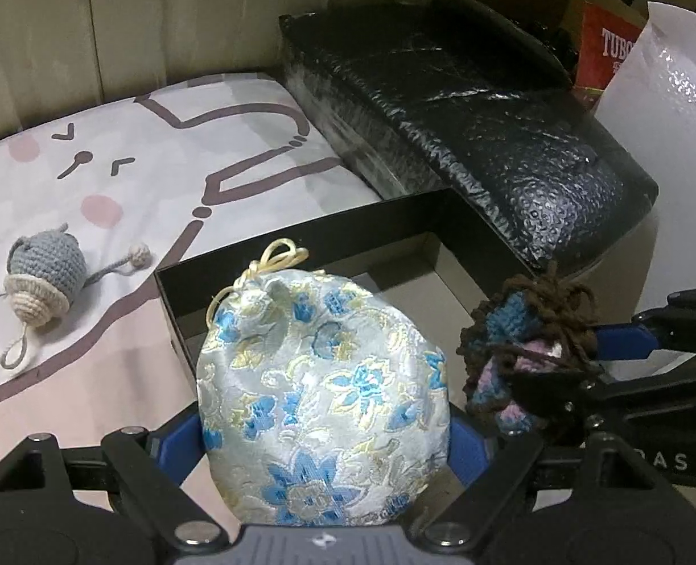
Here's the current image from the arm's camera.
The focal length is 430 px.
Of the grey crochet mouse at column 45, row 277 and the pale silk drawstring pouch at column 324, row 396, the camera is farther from the grey crochet mouse.
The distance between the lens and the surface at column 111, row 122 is 34.1 cm.
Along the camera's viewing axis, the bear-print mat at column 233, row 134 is 36.2 cm out.
